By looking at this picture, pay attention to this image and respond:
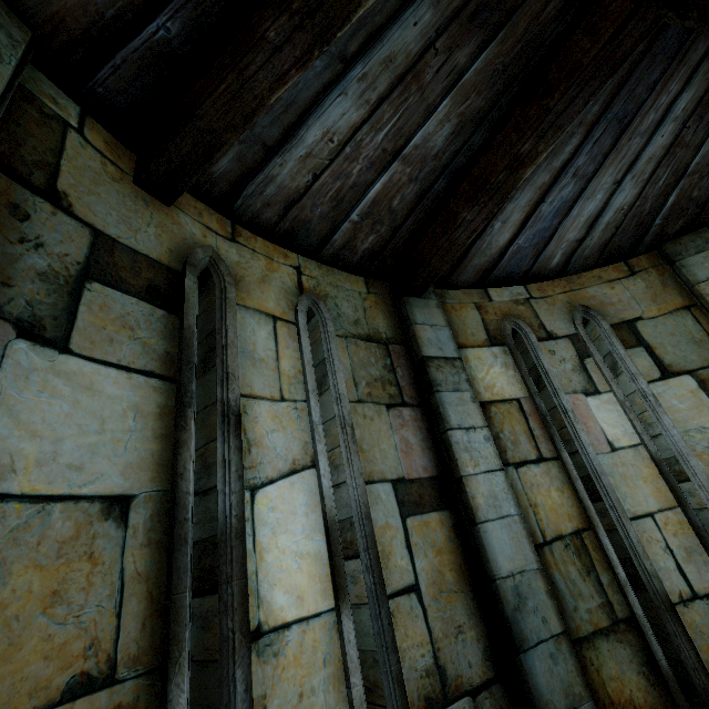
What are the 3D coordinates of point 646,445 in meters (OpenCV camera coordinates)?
(2.86, 0.89, 3.47)

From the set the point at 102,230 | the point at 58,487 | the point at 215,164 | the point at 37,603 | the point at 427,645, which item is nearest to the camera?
the point at 37,603

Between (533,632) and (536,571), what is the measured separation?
1.28 feet

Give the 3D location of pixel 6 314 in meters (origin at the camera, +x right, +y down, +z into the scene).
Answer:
(-1.29, -0.15, 1.31)

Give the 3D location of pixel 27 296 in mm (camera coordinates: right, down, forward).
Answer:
(-1294, -230, 1401)

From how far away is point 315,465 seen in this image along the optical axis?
231 centimetres

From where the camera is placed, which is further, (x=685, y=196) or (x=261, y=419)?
(x=685, y=196)

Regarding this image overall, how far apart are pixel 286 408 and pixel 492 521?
1821 mm

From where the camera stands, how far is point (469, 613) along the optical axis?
7.95 feet

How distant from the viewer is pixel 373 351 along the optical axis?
10.7 feet

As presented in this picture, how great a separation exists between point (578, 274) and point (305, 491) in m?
4.33

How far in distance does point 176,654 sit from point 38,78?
2.77 metres

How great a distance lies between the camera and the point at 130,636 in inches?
49.8

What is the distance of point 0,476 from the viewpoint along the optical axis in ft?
3.72

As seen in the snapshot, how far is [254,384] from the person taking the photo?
7.45 ft

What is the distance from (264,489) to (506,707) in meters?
2.08

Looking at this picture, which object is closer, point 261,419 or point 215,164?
point 261,419

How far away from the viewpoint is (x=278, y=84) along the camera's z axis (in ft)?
6.13

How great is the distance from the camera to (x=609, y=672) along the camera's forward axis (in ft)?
8.46

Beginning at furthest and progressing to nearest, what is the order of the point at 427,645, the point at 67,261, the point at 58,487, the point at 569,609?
the point at 569,609 > the point at 427,645 > the point at 67,261 > the point at 58,487

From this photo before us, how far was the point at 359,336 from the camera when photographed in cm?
326

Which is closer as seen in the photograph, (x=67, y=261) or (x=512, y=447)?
(x=67, y=261)

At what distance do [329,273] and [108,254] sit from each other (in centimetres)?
196
